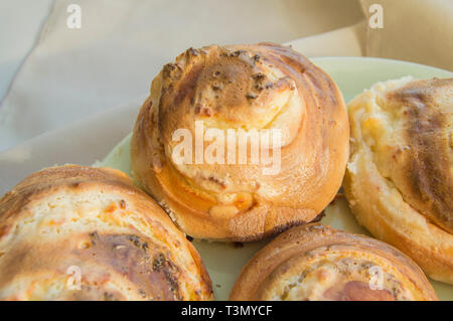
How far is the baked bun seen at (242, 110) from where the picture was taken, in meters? ~0.283 m
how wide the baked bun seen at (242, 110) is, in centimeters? ~9.5 cm
